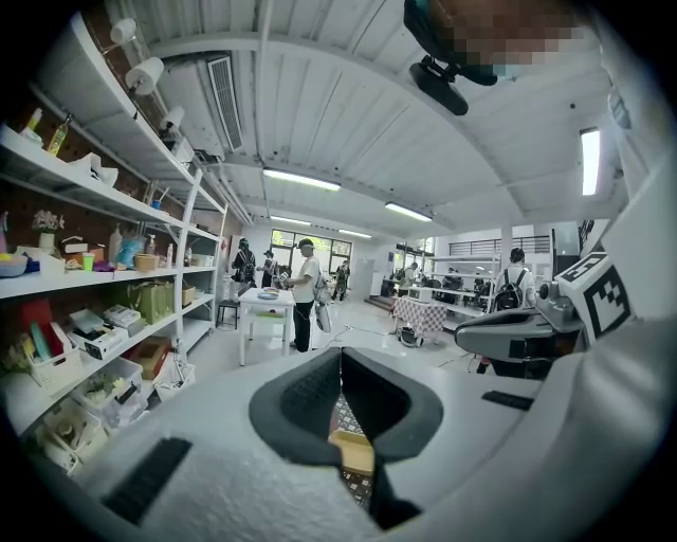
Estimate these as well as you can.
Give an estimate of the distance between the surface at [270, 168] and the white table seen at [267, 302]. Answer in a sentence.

The Euclidean distance from the surface at [270, 168] to the white table seen at [267, 302] measures 189.2 centimetres.

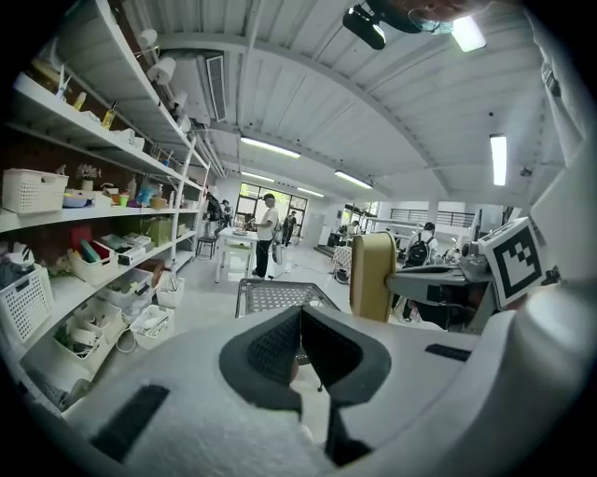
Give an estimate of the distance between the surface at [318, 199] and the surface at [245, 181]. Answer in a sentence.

The Euclidean distance from the surface at [318, 199] to the surface at [245, 181] measures 298.7 centimetres.

